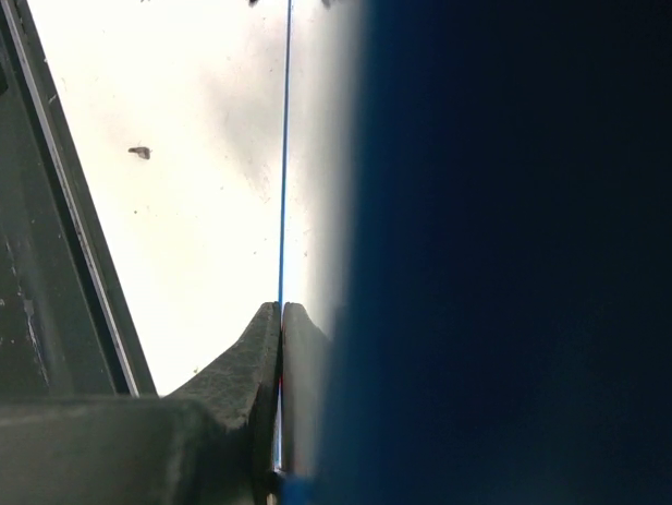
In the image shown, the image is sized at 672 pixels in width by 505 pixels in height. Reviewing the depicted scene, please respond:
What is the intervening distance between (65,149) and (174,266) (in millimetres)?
148

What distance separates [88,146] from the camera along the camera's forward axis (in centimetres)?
35.5

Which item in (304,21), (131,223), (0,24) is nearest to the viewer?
(304,21)

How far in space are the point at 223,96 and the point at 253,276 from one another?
124 mm

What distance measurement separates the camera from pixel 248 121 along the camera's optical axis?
1.009 ft

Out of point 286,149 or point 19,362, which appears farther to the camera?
point 19,362

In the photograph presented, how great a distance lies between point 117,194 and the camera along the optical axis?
1.124ft

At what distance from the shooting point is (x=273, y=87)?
0.993 feet

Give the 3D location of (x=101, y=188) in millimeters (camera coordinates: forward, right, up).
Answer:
(348, -180, 49)

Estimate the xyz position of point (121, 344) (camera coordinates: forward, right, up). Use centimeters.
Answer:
(33.5, -15.8, -6.7)

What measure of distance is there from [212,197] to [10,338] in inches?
8.83

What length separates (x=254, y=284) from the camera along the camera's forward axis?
0.301 m

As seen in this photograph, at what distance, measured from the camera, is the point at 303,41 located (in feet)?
0.970

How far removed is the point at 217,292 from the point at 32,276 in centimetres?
17.9

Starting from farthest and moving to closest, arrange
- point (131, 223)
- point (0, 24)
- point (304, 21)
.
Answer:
point (0, 24) > point (131, 223) > point (304, 21)

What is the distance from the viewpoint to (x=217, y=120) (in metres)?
0.316

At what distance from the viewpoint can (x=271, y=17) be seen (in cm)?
30.5

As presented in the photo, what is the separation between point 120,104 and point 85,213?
3.49 inches

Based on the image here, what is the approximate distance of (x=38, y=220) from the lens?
0.366 m

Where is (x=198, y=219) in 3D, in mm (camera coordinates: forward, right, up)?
(317, -94, 22)

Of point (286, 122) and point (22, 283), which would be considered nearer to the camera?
point (286, 122)

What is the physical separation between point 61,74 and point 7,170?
96 millimetres

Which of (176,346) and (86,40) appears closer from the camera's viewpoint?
(176,346)
